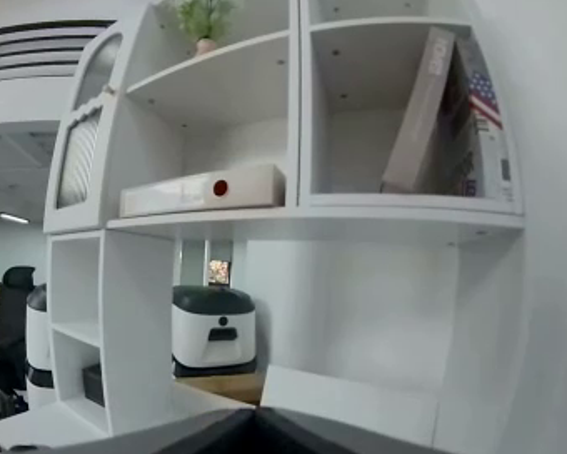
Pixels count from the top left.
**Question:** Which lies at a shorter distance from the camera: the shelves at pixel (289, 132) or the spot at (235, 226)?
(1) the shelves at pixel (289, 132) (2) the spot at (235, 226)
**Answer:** (1)

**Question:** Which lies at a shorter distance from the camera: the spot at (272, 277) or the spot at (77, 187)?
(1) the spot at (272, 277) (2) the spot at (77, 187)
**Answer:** (2)

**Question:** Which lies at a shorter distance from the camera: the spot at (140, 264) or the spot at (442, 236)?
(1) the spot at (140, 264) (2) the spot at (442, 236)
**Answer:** (2)

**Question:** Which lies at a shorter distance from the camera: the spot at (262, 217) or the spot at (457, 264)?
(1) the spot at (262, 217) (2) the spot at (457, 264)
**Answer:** (1)

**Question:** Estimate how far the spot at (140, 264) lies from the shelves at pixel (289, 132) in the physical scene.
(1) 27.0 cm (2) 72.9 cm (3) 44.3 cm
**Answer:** (3)

